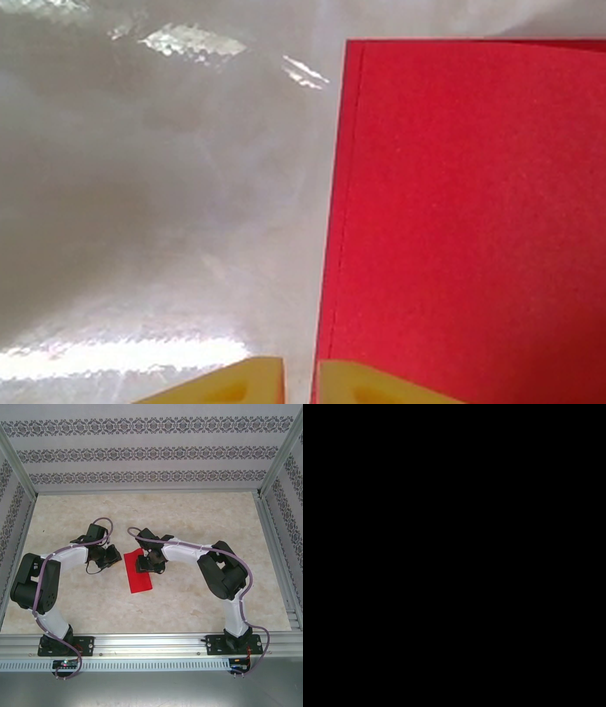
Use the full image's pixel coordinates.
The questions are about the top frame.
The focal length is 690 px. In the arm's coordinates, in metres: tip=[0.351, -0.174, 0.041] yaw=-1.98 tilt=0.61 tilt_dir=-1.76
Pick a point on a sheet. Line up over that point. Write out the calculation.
Sheet: pixel (511, 241)
Spot straight below the gripper: (212, 302)
Error right in the picture ≈ 0.063 m
Error up in the picture ≈ -0.003 m
Picture right, in the arm's axes = (cos(yaw), sin(yaw)) = (cos(-1.98), sin(-1.98)) = (-0.398, -0.917)
Picture up, in the arm's axes = (-sin(yaw), cos(yaw)) = (0.917, -0.398)
Move = error right * picture right + error up * picture up = 0.063 * (-0.398, -0.917) + (-0.003) * (0.917, -0.398) = (-0.028, -0.057) m
New position = tip + move = (0.351, -0.174) + (-0.028, -0.057) = (0.323, -0.231) m
Distance to move = sqrt((-0.028)^2 + (-0.057)^2) = 0.064 m
Lined up before moving (within 0.02 m)? 0.064 >= 0.02, so no
